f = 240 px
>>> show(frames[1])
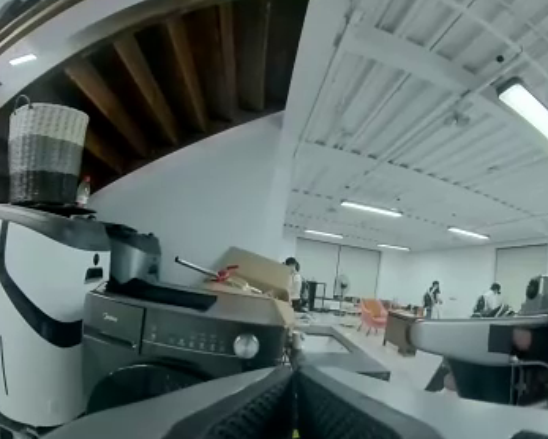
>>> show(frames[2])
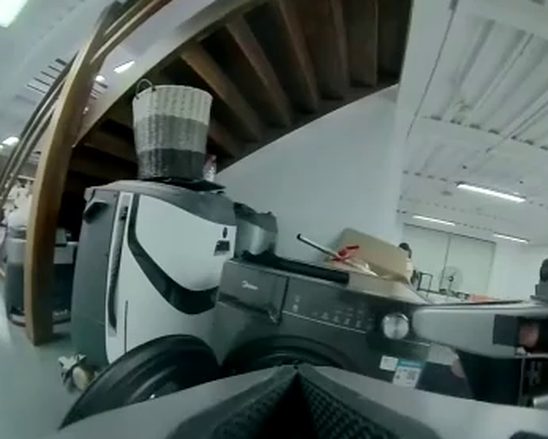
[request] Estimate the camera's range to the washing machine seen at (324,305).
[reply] 0.56 metres
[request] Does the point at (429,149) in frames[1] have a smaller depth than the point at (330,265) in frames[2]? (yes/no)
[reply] No
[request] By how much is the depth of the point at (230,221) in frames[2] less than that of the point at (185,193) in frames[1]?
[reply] 0.92 metres
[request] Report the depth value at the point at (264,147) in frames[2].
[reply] 2.18 metres
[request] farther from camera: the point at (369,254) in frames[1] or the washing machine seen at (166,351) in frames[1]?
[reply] The point at (369,254) in frames[1]
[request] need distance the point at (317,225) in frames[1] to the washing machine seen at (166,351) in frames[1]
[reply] 5.27 metres
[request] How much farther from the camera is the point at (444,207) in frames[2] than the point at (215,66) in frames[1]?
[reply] 3.24 metres
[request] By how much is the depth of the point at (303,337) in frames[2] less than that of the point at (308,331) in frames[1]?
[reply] 1.19 metres
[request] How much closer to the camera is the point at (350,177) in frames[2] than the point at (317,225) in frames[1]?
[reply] 3.64 metres
